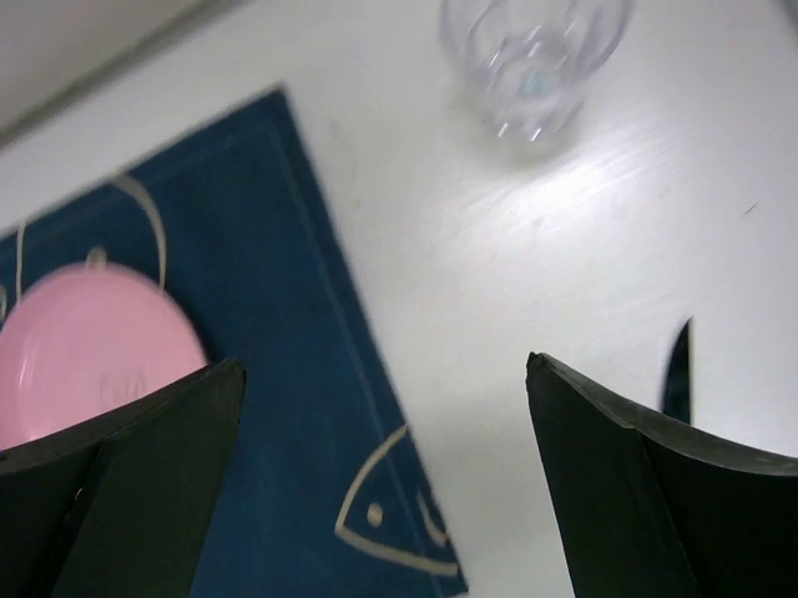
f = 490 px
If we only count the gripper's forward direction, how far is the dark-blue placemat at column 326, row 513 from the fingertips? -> 2.5 centimeters
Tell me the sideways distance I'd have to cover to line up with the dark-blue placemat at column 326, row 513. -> Left by 4.7 centimeters
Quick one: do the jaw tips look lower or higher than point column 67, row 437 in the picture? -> Higher
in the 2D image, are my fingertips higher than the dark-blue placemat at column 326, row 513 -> Yes
